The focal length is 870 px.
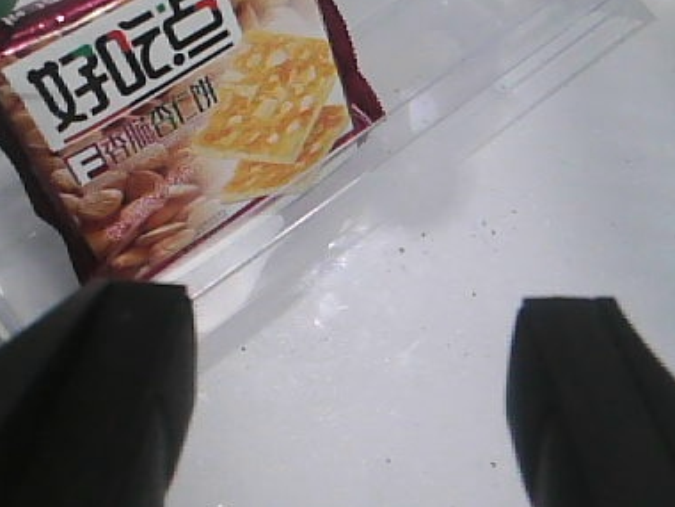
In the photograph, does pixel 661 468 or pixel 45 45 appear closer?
pixel 661 468

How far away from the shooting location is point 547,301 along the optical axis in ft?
0.365

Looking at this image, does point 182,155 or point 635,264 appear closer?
point 182,155

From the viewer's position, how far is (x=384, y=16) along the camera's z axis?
1.455 feet

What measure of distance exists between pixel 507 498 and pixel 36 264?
0.704 ft

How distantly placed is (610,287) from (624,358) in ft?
0.898

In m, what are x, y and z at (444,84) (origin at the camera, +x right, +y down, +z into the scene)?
(0.053, -0.082, 0.419)

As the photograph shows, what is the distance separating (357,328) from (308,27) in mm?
122

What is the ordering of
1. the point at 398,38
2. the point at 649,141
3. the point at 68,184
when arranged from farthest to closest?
the point at 398,38, the point at 649,141, the point at 68,184

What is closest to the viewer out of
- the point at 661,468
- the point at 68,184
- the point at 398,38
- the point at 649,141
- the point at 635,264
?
the point at 661,468

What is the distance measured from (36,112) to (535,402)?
230 mm

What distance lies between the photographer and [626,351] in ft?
0.332

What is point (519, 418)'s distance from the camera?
0.113 metres

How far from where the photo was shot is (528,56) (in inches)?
16.78

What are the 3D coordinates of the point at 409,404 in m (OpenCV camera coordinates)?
(0.028, 0.057, 0.342)

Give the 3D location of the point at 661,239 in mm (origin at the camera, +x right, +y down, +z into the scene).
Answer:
(138, -6, 371)

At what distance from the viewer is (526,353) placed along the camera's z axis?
10.8 centimetres

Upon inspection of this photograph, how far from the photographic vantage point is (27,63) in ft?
0.912

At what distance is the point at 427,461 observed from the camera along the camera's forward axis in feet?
1.087

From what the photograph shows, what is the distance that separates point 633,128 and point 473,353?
0.138 meters

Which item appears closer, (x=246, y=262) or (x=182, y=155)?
(x=182, y=155)

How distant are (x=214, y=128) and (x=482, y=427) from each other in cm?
15.1

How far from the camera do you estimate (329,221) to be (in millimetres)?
384
